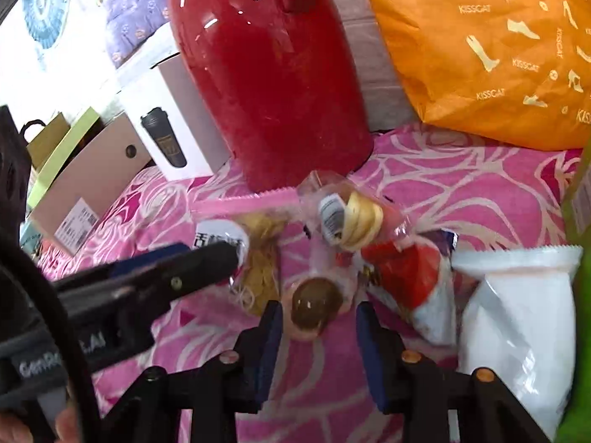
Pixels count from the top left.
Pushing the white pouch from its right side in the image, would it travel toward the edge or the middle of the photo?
The middle

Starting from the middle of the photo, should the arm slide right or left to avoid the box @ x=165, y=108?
Right

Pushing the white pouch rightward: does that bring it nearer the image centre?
No

